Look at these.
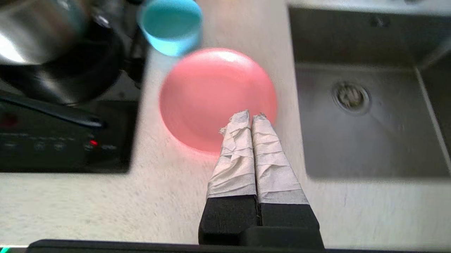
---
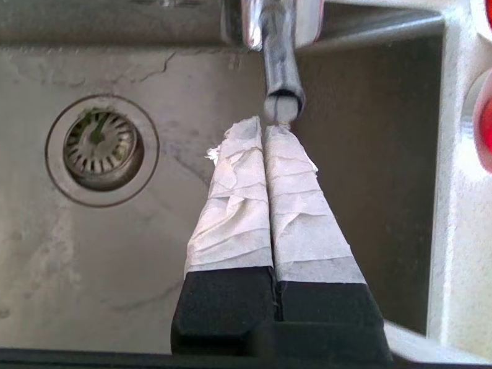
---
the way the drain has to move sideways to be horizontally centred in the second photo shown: right.
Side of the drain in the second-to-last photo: right.
